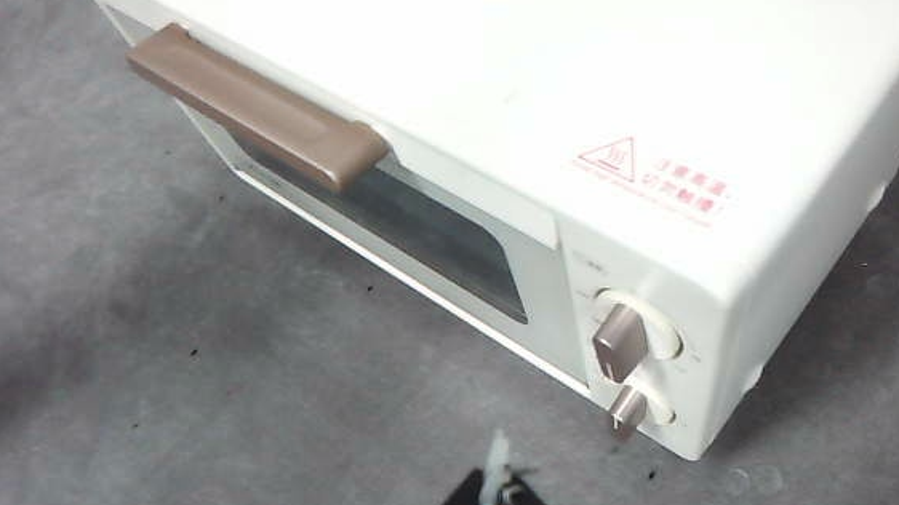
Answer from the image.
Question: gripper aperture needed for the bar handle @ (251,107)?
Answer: 2.6 centimetres

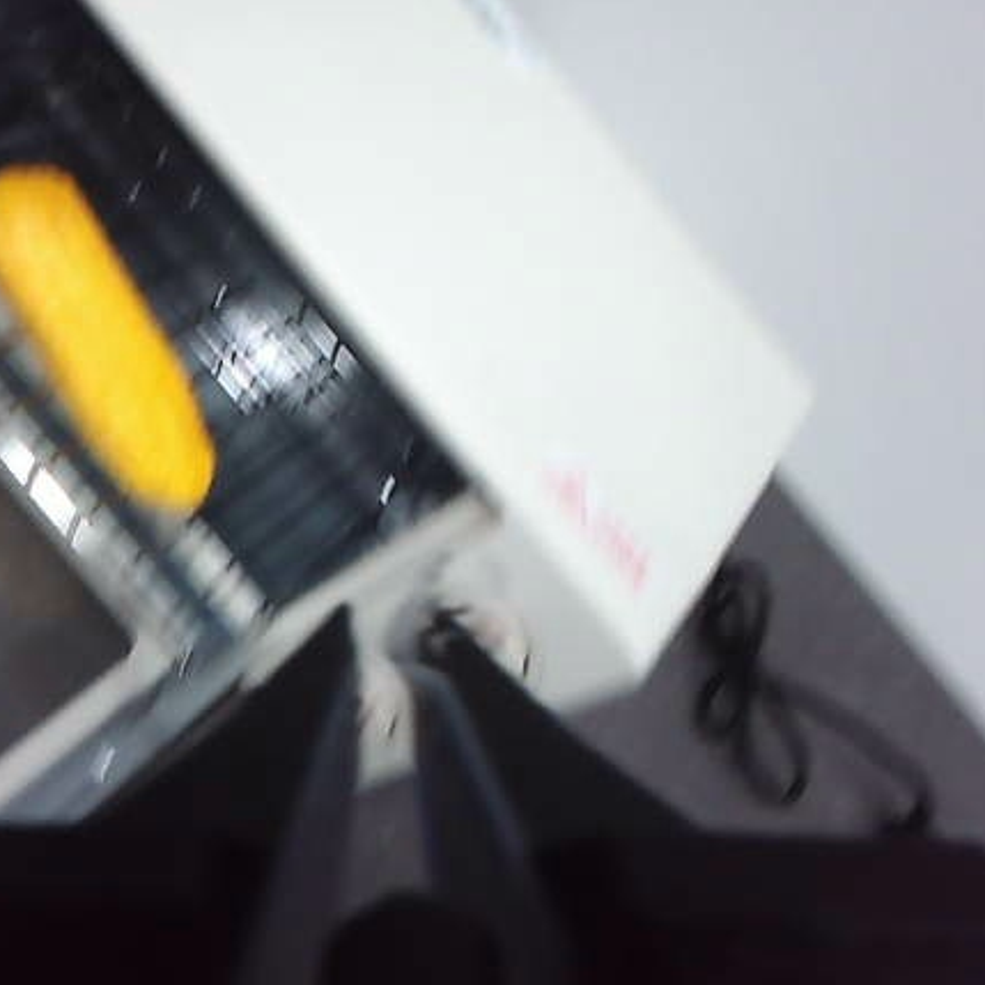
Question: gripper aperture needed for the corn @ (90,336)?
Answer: 4.3 centimetres

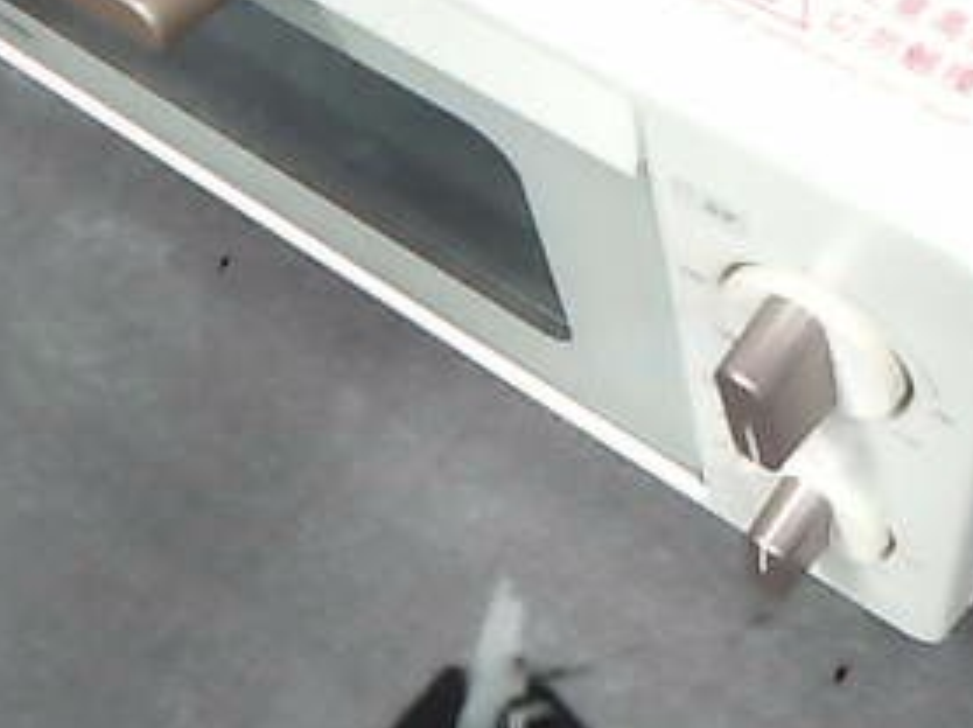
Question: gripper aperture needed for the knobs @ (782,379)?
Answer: 2.3 centimetres

